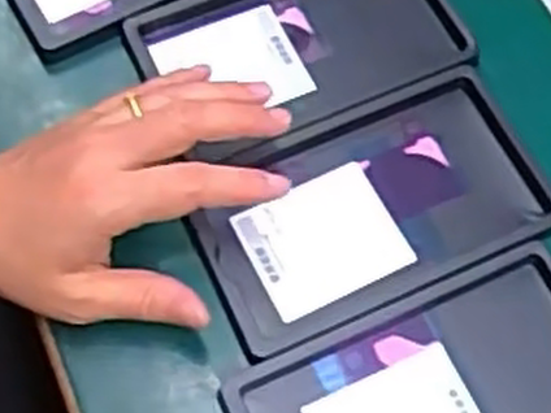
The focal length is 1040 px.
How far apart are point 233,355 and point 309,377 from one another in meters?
0.034

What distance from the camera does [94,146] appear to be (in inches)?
17.03

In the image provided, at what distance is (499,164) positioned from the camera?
50.3 centimetres

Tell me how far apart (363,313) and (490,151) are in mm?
105

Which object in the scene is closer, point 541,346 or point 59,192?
point 59,192

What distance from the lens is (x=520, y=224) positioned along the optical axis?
486 mm

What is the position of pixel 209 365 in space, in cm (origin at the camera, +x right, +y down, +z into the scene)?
(-2.8, 6.7, 45.5)

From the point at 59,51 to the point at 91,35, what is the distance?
0.060ft

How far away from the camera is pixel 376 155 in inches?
20.05

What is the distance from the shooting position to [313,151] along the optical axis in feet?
1.661

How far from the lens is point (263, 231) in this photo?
491mm

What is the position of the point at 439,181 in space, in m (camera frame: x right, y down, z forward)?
(0.079, -0.013, 0.505)

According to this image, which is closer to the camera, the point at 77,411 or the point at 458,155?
the point at 77,411

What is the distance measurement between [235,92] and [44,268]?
0.112m

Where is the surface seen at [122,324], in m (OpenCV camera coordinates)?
(-0.066, 0.050, 0.459)

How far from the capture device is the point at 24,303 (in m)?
0.440

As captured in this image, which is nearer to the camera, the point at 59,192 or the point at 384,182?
the point at 59,192

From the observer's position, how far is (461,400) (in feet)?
1.508

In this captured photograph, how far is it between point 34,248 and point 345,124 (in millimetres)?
169

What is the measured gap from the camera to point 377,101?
517 mm

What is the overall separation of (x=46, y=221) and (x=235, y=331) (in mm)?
98
